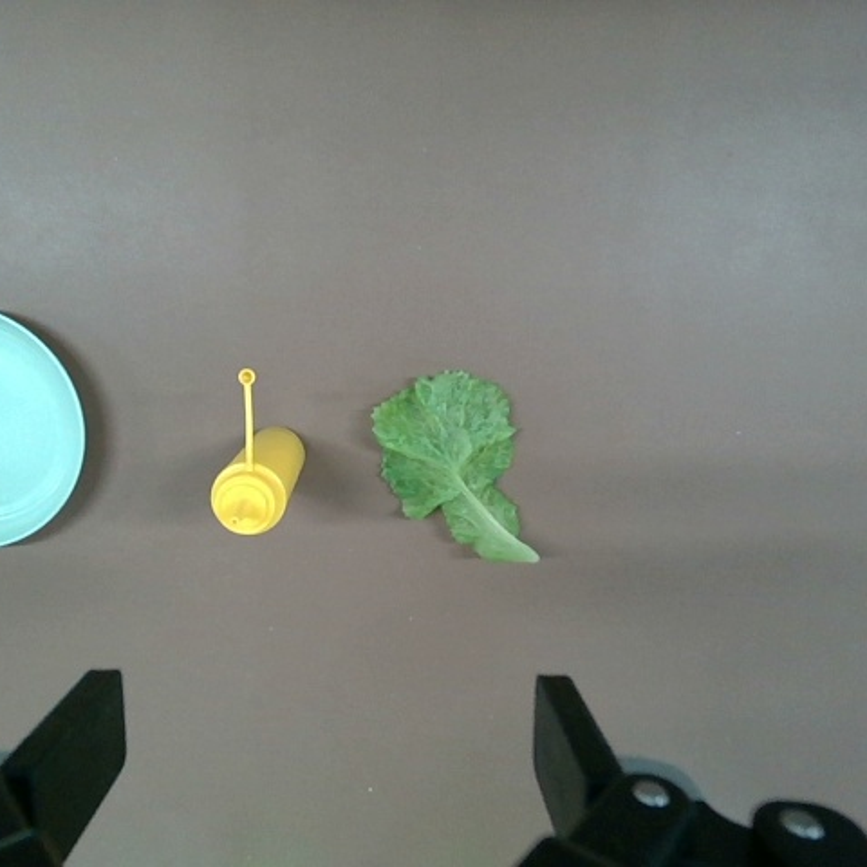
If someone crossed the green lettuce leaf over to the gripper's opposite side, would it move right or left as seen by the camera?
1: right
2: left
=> 2
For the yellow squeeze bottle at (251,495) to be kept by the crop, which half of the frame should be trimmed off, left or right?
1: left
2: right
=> 2
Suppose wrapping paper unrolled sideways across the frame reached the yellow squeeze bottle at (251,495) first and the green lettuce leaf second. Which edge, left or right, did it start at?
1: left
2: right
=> 1
